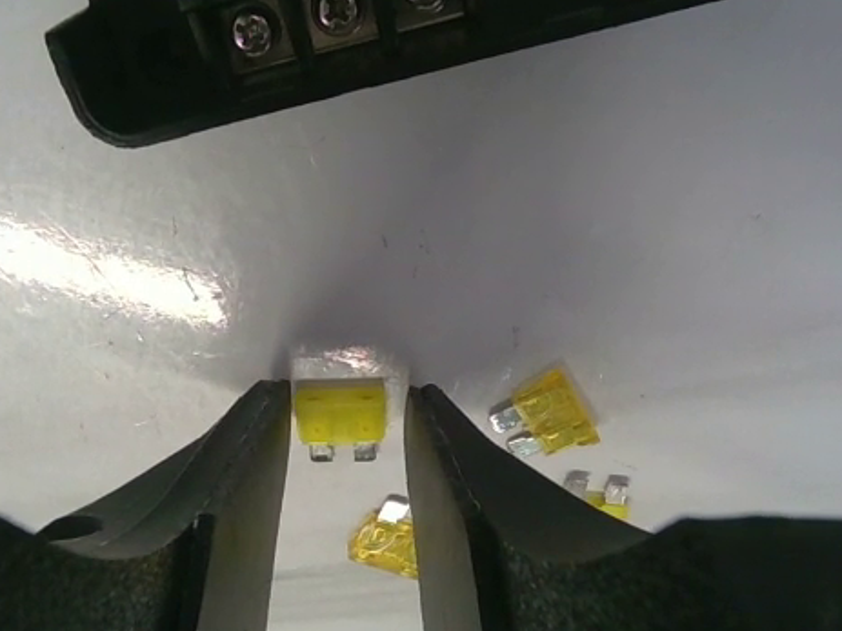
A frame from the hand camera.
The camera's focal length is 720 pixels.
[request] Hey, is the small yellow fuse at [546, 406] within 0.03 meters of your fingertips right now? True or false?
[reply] false
